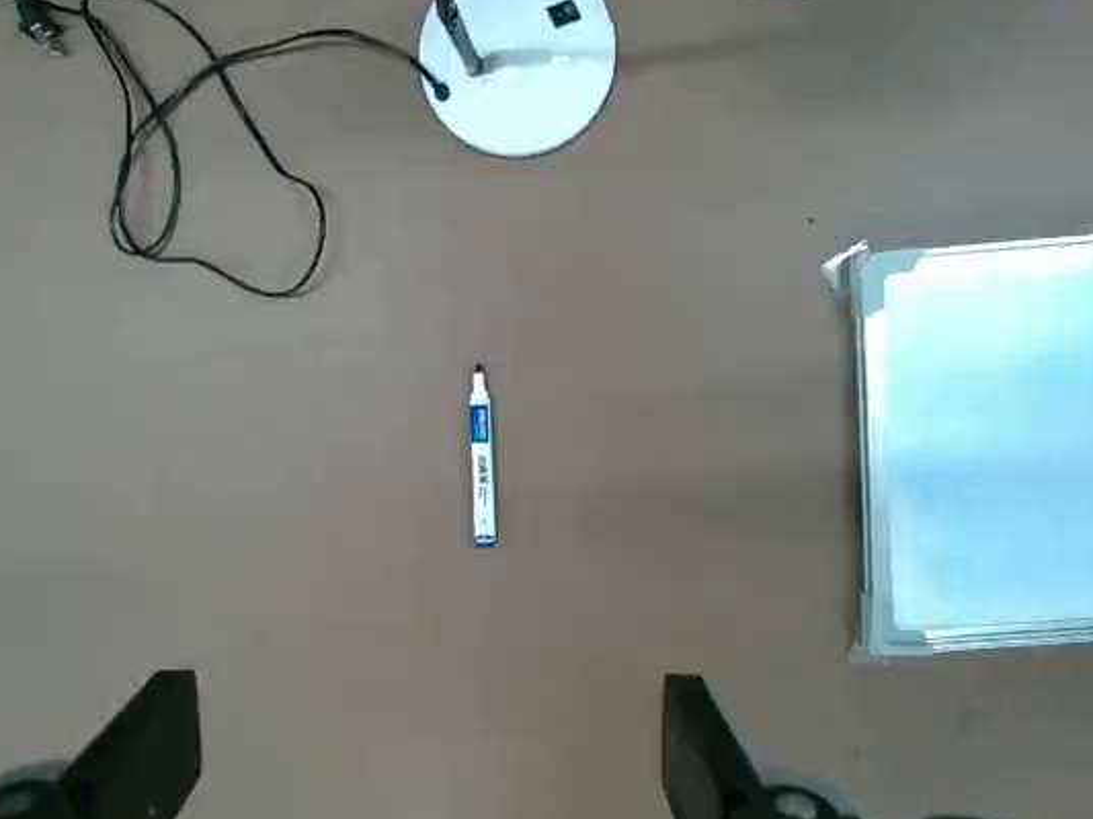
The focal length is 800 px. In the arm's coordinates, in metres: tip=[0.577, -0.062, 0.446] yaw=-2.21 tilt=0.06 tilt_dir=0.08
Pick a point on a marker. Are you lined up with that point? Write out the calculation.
Marker: pixel (480, 405)
Going straight down, the gripper lands at: (499, 446)
Offset right in the picture ≈ -0.014 m
Offset up in the picture ≈ 0.031 m
Picture right, in the arm's axes = (cos(yaw), sin(yaw)) = (cos(-2.21), sin(-2.21)) = (-0.597, -0.803)
Picture up, in the arm's axes = (-sin(yaw), cos(yaw)) = (0.803, -0.597)
Move = offset right × picture right + offset up × picture up = -0.014 × (-0.597, -0.803) + 0.031 × (0.803, -0.597) = (0.033, -0.007) m
Target = tip + move = (0.577, -0.062) + (0.033, -0.007) = (0.610, -0.069) m
Length of the move = √(0.033² + (-0.007)²) = 0.034 m
Lined up (within 0.02 m)? 0.034 ≥ 0.02, so no
